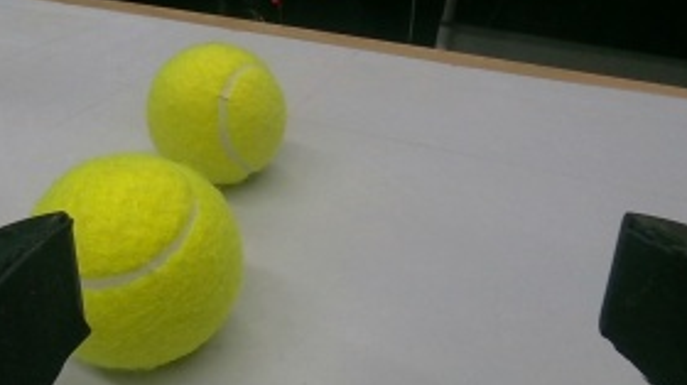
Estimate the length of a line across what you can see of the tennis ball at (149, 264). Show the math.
Real span ≈ 6.1 cm
Endpoints: (117, 154), (176, 357)
Apparent span = √((176 - 117)² + (357 - 154)²) = 211 px
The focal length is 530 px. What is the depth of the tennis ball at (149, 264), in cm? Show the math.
Depth = focal length · real span / apparent span = 530 · 6.1 / 211 = 15.3 cm
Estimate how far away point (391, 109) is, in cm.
34.6
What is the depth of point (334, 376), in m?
0.175
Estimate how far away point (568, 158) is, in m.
0.300
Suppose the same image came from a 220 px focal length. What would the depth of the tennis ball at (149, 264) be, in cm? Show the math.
Depth = focal length · real span / apparent span = 220 · 6.1 / 211 = 6.4 cm
